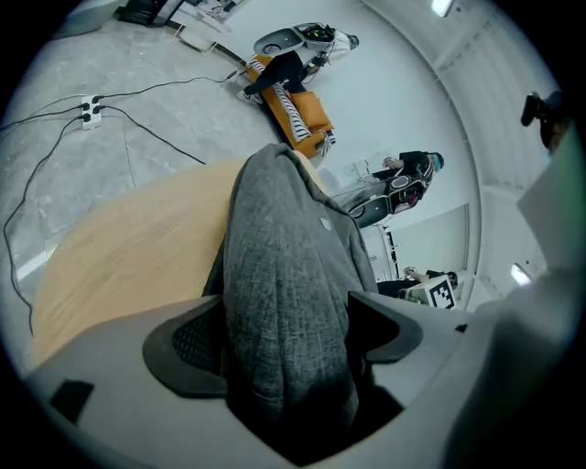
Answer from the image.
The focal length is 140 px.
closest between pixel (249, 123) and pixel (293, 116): pixel (249, 123)
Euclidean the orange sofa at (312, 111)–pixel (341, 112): 47 cm
